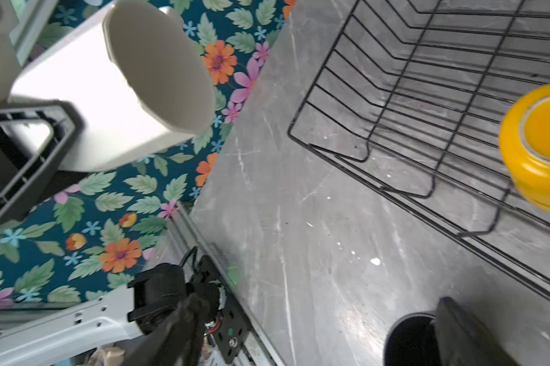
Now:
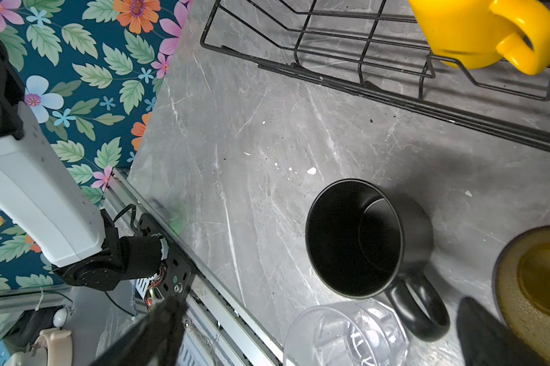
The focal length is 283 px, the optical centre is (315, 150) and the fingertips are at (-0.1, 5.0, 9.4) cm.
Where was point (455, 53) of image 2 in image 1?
[544, 205]
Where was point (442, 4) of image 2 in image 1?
[541, 180]
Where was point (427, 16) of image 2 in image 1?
[522, 182]
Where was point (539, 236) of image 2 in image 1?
out of view
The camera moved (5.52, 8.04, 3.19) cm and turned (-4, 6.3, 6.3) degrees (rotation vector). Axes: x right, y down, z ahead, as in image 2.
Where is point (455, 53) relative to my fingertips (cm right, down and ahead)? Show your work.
Same point in image 1: (544, 205)
Lens distortion: small, but non-square pixels can throw off triangulation
Estimated depth ≈ 22.9 cm
Right of the camera ≈ 11.2 cm
Down from the camera ≈ -7.4 cm
Offset = (right, down, depth) − fingertips = (11.2, -7.4, 22.9) − (-0.1, 5.0, 9.4) = (11.3, -12.4, 13.5) cm
Is that point where the fingertips would close? no
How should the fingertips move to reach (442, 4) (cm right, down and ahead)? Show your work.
Same point in image 1: (541, 180)
Lens distortion: small
Corrected for the turn = (541, 180) rotated by (4, -6.3, -6.3) degrees = (494, 137)
Parallax in y = 137 − 4 = 133 px
Pixels from centre = 137 − 150 = -13 px
Depth = (focal length × move down − pixels from centre × move ahead) ÷ parallax = (283 × 8.04 − (-13) × 3.19) ÷ 133 = (2275.32 − (-41.47)) ÷ 133 = 2316.79 ÷ 133 = 17.4 cm
Right of the camera ≈ 7.8 cm
Down from the camera ≈ -8.5 cm
Offset = (right, down, depth) − fingertips = (7.8, -8.5, 17.4) − (-0.1, 5.0, 9.4) = (7.9, -13.5, 8.0) cm
Is that point where the fingertips would close? no
